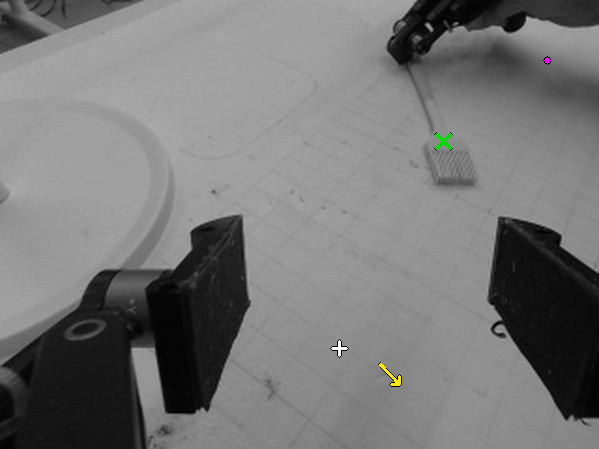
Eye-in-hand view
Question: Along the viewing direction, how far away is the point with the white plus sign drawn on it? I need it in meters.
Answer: 0.208 metres

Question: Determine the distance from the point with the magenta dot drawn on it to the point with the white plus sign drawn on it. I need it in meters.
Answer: 0.388 metres

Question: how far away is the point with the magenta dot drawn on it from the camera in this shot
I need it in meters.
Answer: 0.403 metres

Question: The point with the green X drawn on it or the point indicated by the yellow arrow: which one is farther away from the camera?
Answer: the point with the green X drawn on it

